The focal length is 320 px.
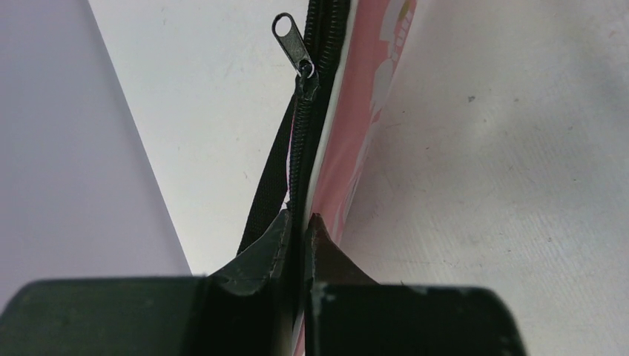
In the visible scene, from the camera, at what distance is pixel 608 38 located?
205mm

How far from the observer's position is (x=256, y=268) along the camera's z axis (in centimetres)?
8.3

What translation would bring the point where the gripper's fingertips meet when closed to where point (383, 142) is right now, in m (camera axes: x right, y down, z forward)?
(0.072, -0.054, 0.154)

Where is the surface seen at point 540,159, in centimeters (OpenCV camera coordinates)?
(17.0, -1.7, 23.7)

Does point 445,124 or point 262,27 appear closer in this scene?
point 445,124

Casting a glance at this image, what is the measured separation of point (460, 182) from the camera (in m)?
0.27

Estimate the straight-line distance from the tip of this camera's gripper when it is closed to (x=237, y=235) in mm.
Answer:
321

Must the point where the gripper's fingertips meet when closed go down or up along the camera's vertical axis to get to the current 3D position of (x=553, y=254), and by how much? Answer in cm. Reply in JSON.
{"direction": "down", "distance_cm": 3.9}

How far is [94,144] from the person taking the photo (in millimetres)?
510

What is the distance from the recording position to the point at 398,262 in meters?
0.32

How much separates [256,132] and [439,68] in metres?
0.22

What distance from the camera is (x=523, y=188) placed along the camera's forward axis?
0.807ft

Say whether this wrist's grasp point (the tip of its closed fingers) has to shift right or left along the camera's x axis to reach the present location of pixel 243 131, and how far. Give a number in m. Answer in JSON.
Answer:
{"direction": "left", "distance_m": 0.082}

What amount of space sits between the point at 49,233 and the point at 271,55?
376mm

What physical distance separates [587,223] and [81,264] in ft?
1.85

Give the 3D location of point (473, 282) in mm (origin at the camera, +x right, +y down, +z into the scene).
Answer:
(142, 88, 280)

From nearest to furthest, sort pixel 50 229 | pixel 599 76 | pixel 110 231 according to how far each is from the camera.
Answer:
1. pixel 599 76
2. pixel 50 229
3. pixel 110 231

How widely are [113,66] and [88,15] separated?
0.351 ft

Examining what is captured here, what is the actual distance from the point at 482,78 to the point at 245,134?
270mm

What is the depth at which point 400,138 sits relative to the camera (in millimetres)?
294

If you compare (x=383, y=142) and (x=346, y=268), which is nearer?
(x=346, y=268)

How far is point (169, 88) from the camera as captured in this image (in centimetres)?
47.9

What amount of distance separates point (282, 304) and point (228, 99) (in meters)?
0.37

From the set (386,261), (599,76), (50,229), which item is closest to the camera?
(599,76)

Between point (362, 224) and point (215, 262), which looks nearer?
point (362, 224)

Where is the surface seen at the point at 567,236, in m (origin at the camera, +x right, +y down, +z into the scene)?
(0.190, 0.041, 0.236)

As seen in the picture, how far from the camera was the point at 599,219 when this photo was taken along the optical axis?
8.80 inches
